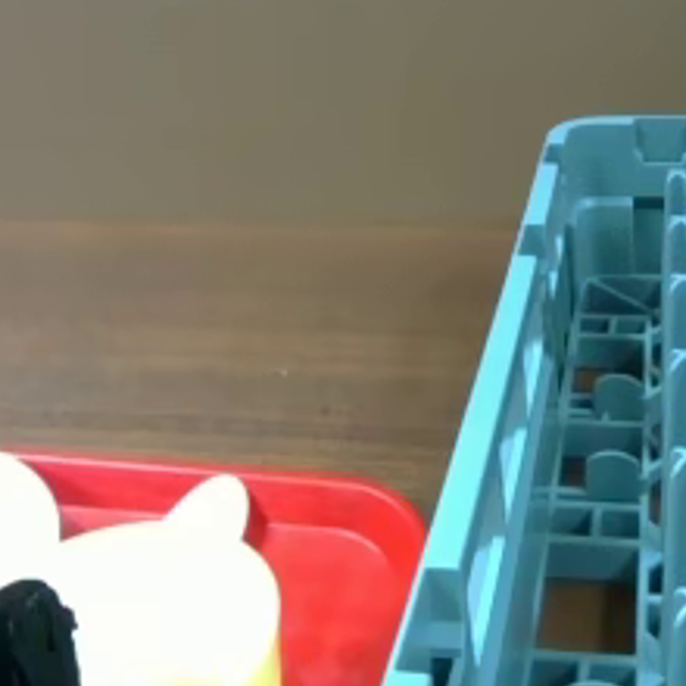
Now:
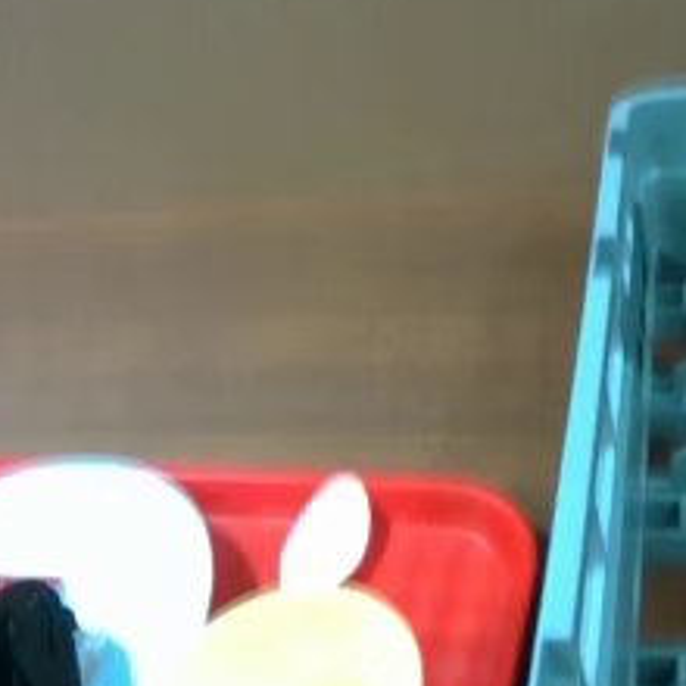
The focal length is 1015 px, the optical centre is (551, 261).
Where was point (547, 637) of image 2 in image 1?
[427, 568]
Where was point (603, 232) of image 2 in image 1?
[530, 224]
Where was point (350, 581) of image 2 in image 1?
hidden
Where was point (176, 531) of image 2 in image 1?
[23, 514]
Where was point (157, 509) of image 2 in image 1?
[6, 492]
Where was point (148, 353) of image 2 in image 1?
[27, 351]
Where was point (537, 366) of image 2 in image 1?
[450, 386]
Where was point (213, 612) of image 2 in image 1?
hidden
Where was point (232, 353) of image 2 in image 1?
[120, 356]
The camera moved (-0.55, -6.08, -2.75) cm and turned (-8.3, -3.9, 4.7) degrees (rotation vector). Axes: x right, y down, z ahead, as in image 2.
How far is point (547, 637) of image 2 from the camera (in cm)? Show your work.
Same point in image 1: (427, 568)
Lens distortion: small
Without the rotation = (427, 568) rotated by (8.3, 3.9, -4.7) degrees = (518, 418)
Disparity in y = 418 − 637 = -219 px
Pixels from centre = 418 − 261 = 157 px
Depth = (focal length × move down − pixels from centre × move ahead) ÷ disparity = (1015 × (-6.08) − 157 × (-2.75)) ÷ (-219) = (-6171.2 − (-431.75)) ÷ (-219) = -5739.45 ÷ (-219) = 26.2 cm
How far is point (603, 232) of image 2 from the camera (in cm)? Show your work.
Same point in image 1: (530, 224)
Lens distortion: small
Without the rotation = (530, 224) rotated by (8.3, 3.9, -4.7) degrees = (590, 74)
Disparity in y = 74 − 232 = -158 px
Pixels from centre = 74 − 261 = -187 px
Depth = (focal length × move down − pixels from centre × move ahead) ÷ disparity = (1015 × (-6.08) − (-187) × (-2.75)) ÷ (-158) = (-6171.2 − 514.25) ÷ (-158) = -6685.45 ÷ (-158) = 42.3 cm
